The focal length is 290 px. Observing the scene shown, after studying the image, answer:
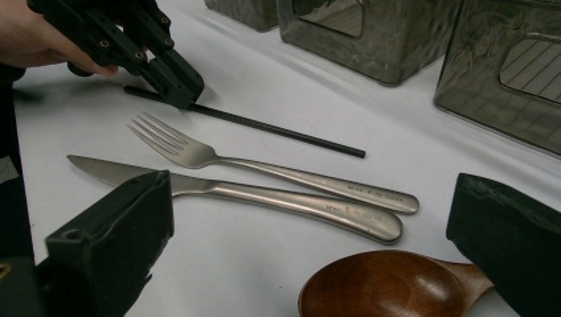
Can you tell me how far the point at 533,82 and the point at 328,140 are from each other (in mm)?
114

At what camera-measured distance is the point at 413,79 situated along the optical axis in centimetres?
23.1

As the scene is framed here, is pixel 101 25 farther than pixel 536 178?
Yes

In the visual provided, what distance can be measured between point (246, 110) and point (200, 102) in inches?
1.87

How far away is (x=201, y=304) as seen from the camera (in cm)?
13.4

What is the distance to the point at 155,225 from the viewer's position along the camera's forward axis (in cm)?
7.1

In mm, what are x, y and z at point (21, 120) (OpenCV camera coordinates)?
(-249, -38, 275)

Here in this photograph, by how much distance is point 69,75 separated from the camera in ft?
1.078

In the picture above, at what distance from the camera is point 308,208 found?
0.518 feet

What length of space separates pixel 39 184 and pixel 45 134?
0.222 ft

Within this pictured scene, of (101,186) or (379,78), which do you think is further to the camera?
(379,78)

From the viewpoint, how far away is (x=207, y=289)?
0.456 feet

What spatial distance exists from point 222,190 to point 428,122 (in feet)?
0.475

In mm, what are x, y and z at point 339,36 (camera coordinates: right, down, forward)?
(50, -104, 240)

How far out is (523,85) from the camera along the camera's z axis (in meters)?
0.155

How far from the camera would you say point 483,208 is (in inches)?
3.04

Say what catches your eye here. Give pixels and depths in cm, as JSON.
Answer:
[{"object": "chopstick", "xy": [278, 132], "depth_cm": 20.8}, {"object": "fork", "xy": [265, 169], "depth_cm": 18.3}, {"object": "wooden spoon", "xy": [389, 288], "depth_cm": 12.3}, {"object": "knife", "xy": [252, 194], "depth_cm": 17.0}]

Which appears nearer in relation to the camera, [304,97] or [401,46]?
[401,46]
